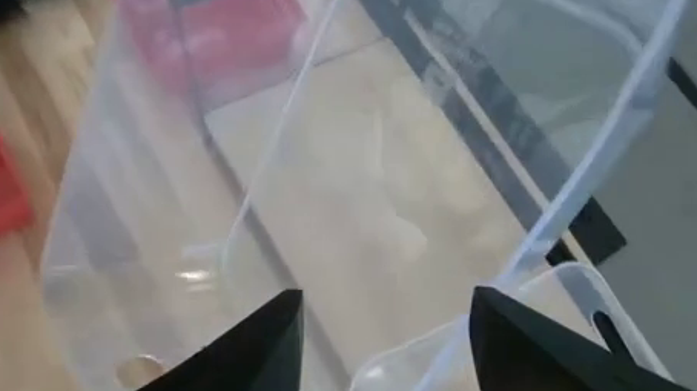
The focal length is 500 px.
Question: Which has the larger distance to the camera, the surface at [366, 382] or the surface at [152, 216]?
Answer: The surface at [152, 216]

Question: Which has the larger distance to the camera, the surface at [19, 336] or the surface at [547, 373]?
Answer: The surface at [19, 336]

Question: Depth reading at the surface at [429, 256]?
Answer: 40.7 centimeters

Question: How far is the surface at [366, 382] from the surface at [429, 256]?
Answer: 11.2 centimeters

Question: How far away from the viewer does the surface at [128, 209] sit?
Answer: 43.1 centimeters

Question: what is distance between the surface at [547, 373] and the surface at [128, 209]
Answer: 42.2 centimeters

